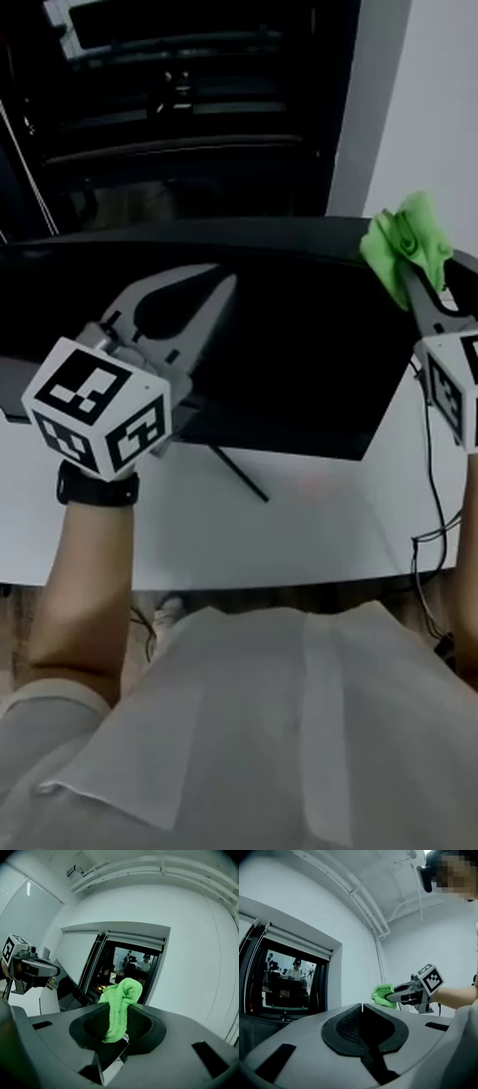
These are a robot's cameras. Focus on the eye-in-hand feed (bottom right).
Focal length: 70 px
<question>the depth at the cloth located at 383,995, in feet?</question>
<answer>0.8 ft</answer>
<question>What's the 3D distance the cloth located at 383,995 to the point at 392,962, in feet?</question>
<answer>5.5 ft</answer>
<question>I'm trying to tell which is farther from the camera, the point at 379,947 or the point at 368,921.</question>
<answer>The point at 379,947</answer>
